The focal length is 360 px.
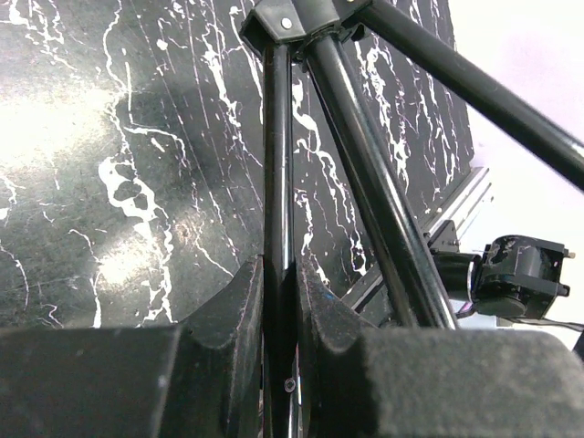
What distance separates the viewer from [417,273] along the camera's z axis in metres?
0.134

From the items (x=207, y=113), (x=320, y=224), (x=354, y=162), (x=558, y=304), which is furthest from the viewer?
(x=558, y=304)

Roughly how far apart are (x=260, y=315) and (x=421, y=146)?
437 mm

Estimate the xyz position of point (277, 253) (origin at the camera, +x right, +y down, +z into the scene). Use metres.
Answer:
(-0.003, 0.012, 0.135)

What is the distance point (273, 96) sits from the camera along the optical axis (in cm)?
15.3

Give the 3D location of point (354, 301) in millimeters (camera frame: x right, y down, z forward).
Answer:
(73, 84, 377)

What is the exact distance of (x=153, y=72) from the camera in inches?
8.81

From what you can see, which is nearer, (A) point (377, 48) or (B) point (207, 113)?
(B) point (207, 113)

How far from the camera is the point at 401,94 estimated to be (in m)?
0.442

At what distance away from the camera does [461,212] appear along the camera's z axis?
57.5 cm

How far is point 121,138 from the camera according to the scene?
211 millimetres

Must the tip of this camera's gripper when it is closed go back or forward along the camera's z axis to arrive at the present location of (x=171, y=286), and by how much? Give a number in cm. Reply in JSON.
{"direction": "forward", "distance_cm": 8.4}

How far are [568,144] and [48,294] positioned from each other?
241 mm

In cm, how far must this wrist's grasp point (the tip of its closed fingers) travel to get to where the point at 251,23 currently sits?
10.7

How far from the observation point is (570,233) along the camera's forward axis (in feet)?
2.013

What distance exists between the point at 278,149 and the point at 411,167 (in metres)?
0.356

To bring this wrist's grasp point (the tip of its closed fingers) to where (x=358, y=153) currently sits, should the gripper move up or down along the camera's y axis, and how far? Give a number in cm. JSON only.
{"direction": "up", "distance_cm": 4.7}

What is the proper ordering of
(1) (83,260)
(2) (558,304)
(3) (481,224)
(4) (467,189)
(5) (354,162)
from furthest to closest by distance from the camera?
1. (3) (481,224)
2. (4) (467,189)
3. (2) (558,304)
4. (1) (83,260)
5. (5) (354,162)

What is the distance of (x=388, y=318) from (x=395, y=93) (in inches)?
10.64

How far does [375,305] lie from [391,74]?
0.892 feet

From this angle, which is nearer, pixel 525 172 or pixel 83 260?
pixel 83 260

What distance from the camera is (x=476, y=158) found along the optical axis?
638 mm

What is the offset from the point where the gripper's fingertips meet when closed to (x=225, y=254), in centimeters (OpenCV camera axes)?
(-4.2, 0.5, 11.4)

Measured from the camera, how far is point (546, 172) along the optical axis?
589 millimetres

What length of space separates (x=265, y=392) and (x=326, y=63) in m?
0.138

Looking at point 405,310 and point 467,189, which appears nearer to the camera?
point 405,310

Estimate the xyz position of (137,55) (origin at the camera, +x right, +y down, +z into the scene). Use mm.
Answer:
(-90, -102, 216)
